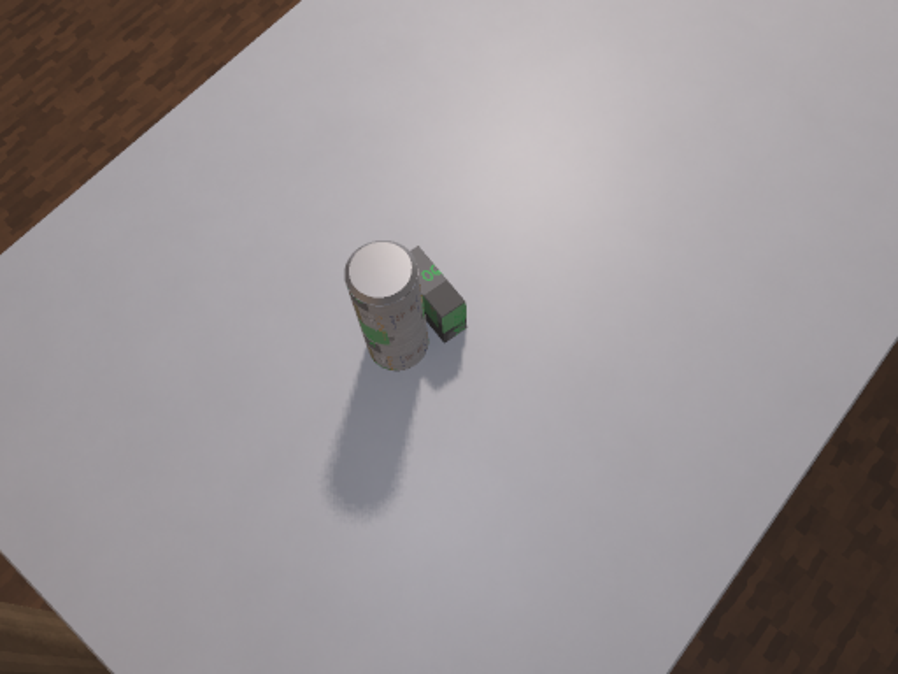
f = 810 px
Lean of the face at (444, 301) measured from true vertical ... 89°
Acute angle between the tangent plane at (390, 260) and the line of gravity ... 90°
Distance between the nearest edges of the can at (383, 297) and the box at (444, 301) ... 0.5 centimeters
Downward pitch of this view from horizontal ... 66°
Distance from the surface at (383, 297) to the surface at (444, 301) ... 9.8 centimeters
